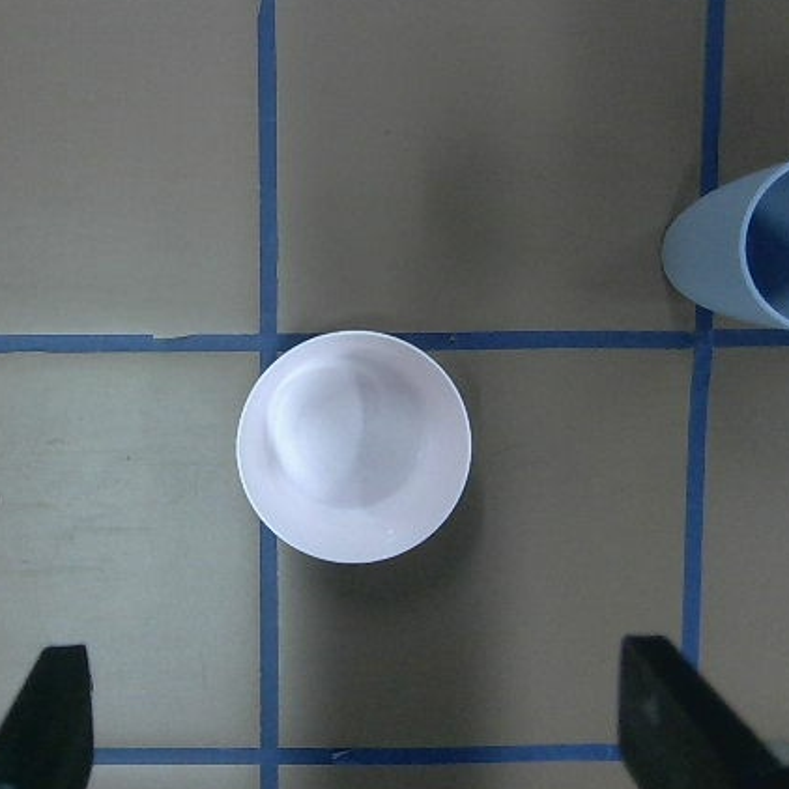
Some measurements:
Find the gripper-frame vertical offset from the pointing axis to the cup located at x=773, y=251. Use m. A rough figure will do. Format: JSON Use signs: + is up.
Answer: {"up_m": 0.07}
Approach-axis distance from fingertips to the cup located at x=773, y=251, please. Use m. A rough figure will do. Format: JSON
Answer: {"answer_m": 0.31}
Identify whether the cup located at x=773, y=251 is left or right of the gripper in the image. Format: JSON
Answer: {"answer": "right"}
